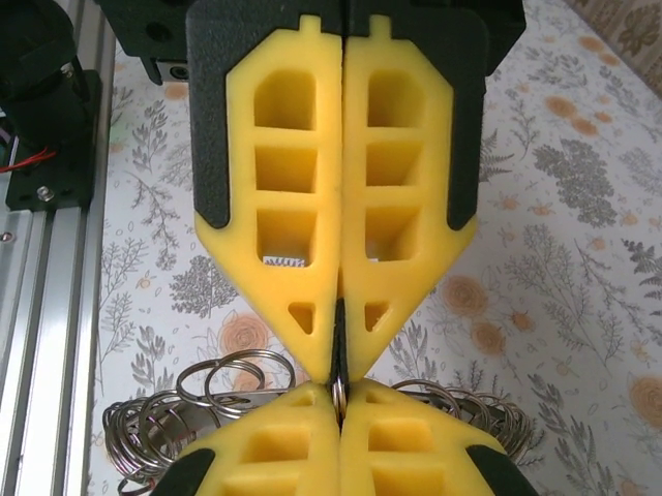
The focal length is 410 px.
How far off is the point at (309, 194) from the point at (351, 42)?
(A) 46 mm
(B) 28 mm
(B)
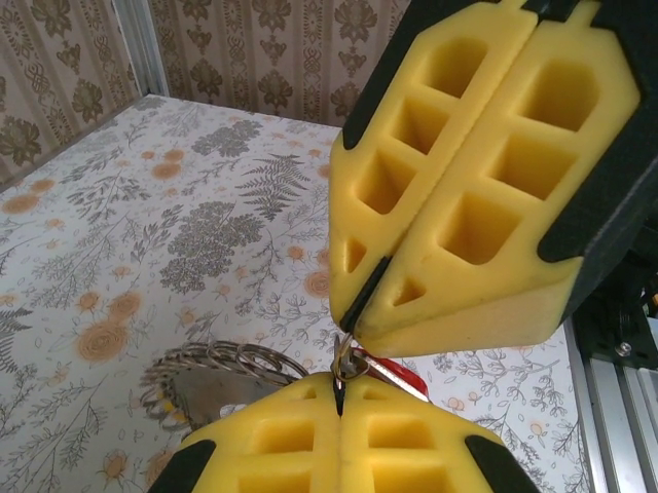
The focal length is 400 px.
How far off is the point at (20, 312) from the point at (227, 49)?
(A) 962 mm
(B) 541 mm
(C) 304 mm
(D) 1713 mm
(B)
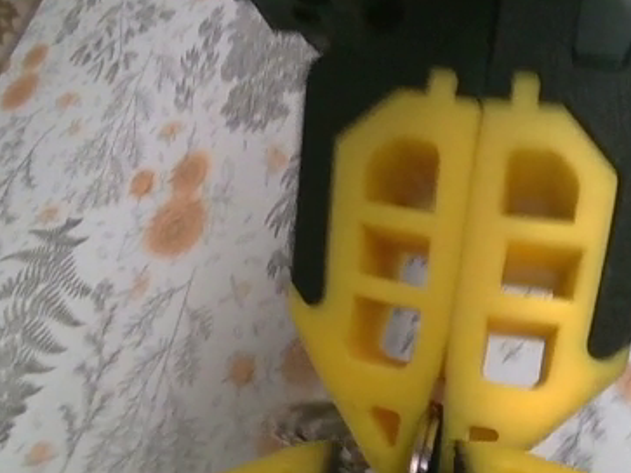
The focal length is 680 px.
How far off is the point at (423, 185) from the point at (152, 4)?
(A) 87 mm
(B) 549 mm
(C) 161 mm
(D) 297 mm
(B)
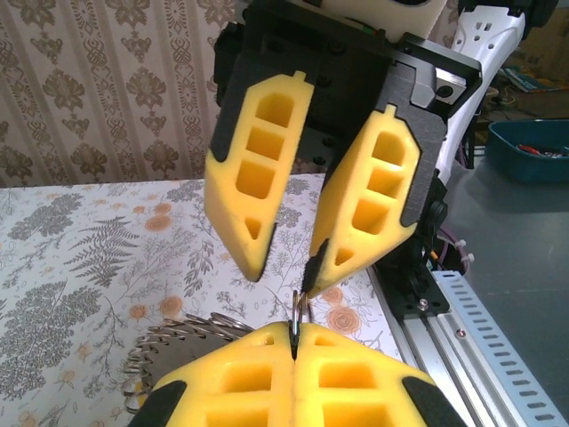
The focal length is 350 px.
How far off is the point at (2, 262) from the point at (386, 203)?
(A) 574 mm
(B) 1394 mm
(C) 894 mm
(A)
